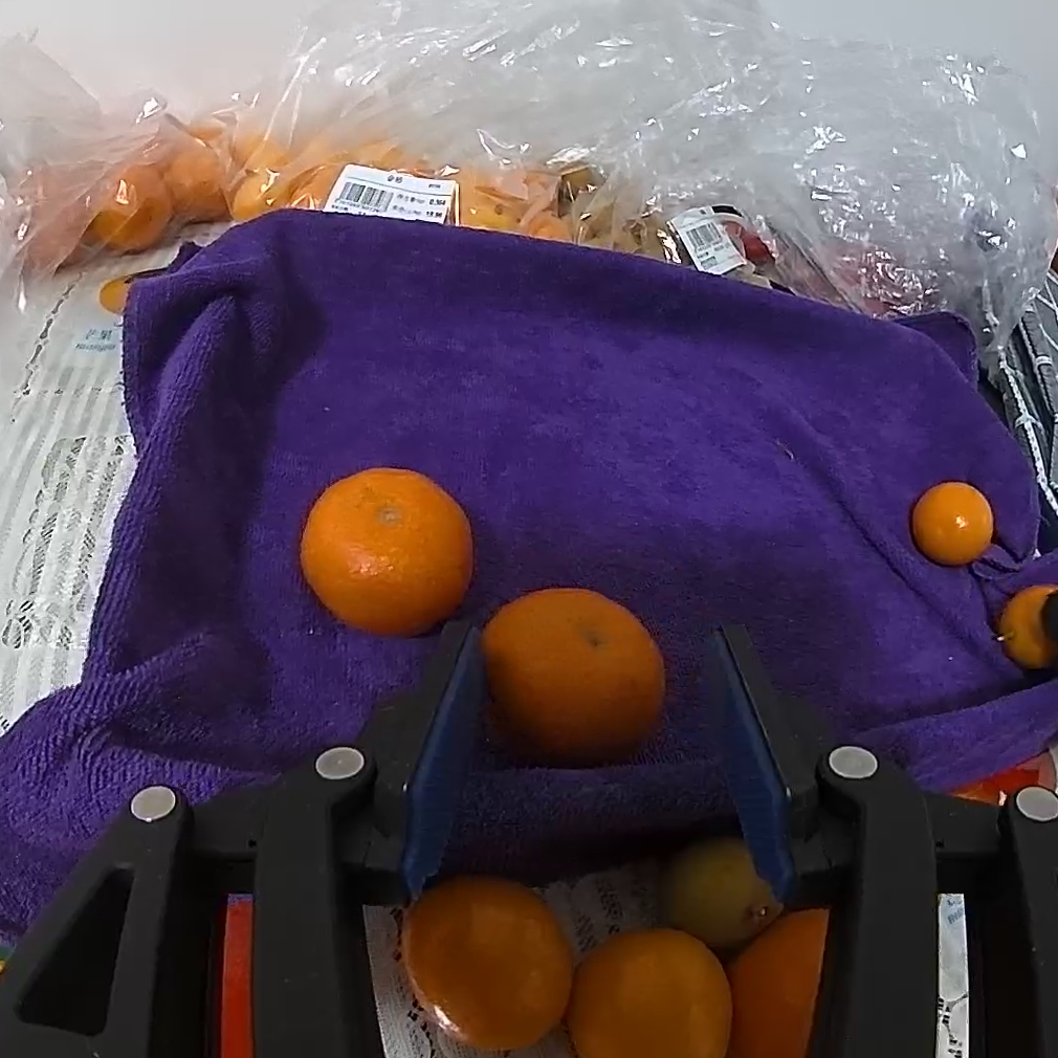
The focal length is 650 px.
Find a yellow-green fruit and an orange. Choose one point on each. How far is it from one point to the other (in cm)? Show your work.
Yellow-green fruit: pixel (712, 896), depth ≈ 10.8 cm
Orange: pixel (387, 542), depth ≈ 13.5 cm
Gap across the image ≈ 9.8 cm
Depth gap = 13.5 - 10.8 = 2.7 cm
Distance = √(gap across the image² + depth gap²) = √(9.8² + 2.7²) = 10.2 cm
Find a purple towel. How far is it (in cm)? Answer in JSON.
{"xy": [689, 446], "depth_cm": 23.4}
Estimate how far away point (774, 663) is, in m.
0.177
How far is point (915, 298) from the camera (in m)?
0.337
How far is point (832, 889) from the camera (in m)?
0.062
